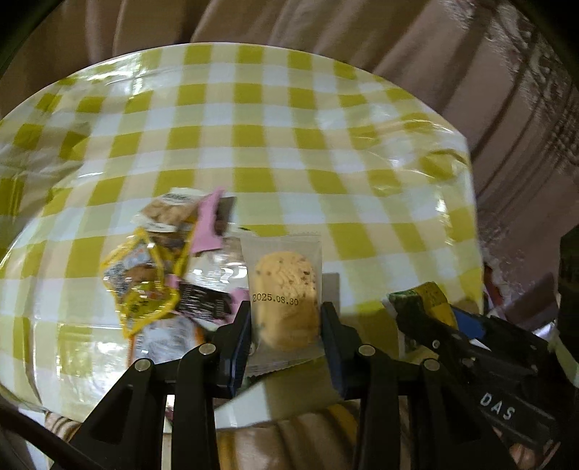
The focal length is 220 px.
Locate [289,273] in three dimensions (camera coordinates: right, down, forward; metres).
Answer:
(0.002, 0.013, 0.120)

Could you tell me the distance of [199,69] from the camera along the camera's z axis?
31.6 centimetres

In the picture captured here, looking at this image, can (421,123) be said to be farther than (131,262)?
Yes

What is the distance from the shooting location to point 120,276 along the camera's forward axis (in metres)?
0.17

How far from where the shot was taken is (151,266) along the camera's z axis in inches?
7.11

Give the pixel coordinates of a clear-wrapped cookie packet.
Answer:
[284,293]

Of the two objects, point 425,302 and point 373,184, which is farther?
point 373,184

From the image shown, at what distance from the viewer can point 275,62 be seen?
35.2 centimetres

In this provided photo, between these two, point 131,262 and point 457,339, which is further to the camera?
point 131,262

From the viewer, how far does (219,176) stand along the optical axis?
289 mm

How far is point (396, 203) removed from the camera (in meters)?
0.34

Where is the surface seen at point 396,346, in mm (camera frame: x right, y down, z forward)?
(122, 107, 209)

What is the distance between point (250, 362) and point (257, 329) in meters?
0.02

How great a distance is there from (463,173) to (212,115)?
0.45 metres

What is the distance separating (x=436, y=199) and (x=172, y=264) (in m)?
0.40

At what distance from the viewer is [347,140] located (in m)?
0.38

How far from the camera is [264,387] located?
0.17 m

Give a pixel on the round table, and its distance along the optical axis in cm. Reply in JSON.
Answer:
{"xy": [289, 137], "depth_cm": 36.4}

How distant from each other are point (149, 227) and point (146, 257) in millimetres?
38
